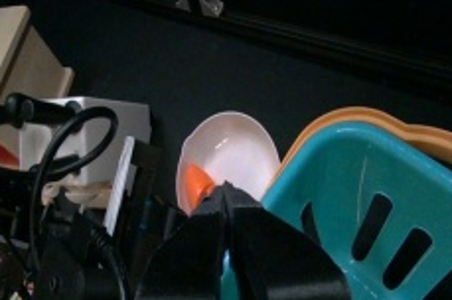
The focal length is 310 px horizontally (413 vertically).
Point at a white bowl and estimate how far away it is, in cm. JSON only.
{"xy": [229, 152], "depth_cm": 37.1}
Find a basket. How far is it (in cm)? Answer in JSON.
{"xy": [377, 208], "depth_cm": 25.4}
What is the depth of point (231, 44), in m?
0.451
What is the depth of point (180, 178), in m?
0.355
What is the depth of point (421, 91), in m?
0.344
